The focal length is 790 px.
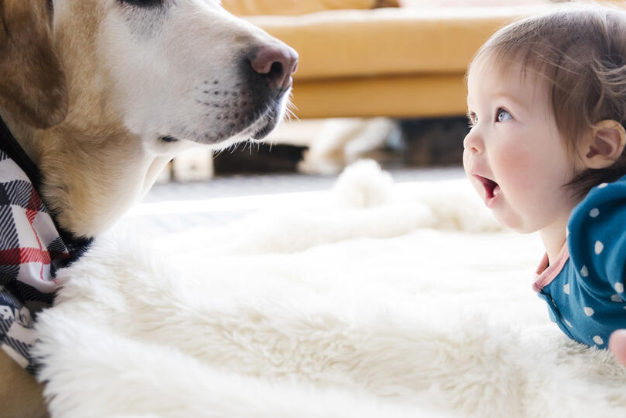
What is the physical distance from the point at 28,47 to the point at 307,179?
2405 millimetres

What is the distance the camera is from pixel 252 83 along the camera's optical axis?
106 cm

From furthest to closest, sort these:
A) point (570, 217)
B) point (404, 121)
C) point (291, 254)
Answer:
point (404, 121)
point (291, 254)
point (570, 217)

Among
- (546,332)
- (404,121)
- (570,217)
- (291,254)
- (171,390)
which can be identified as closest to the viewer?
(171,390)

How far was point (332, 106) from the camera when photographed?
3454 mm

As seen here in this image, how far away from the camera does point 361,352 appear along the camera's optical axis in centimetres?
82

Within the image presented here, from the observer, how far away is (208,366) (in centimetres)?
79

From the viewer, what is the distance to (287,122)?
3.84 meters

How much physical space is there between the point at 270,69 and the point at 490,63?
0.31 m

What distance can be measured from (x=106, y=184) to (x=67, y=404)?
41 cm

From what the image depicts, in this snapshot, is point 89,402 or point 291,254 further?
point 291,254

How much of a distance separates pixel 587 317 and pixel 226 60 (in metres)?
0.55

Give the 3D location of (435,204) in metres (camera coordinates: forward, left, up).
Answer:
(1.88, -0.29, 0.01)

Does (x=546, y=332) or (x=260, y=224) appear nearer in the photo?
(x=546, y=332)

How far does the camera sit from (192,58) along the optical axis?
41.3 inches

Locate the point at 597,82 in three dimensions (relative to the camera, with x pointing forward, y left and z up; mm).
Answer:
(839, -309, 138)

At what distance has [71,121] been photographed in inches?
40.1

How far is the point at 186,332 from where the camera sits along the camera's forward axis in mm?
846

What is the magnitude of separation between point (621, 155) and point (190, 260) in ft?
2.91

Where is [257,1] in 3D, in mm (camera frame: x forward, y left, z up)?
(4230, 293, 1112)

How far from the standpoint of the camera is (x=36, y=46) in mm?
980

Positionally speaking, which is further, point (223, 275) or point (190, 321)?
point (223, 275)

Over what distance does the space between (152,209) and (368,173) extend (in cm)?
93
